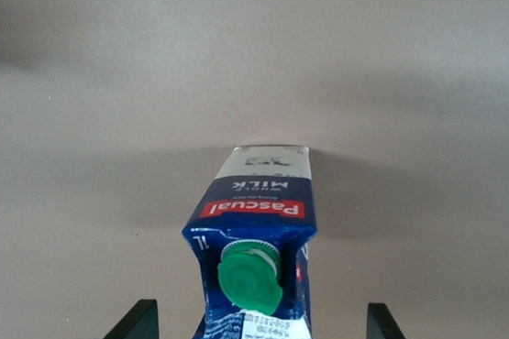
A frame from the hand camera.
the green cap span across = 1 in
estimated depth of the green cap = 7 in
